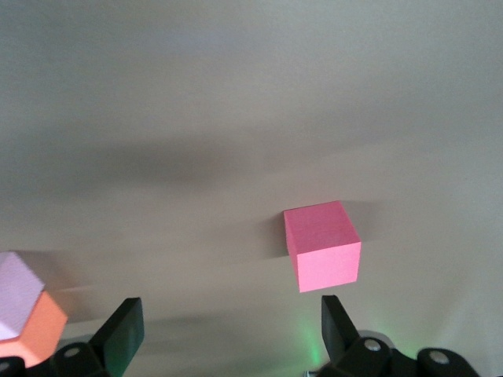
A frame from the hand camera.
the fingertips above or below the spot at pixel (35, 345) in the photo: above
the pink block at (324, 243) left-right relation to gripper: right
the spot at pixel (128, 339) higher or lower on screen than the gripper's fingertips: lower
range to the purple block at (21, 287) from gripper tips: 27.2cm
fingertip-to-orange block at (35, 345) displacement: left by 21.4cm, down by 11.8cm, forward by 13.9cm
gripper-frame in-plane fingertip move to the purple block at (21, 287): left by 22.6cm, down by 5.7cm
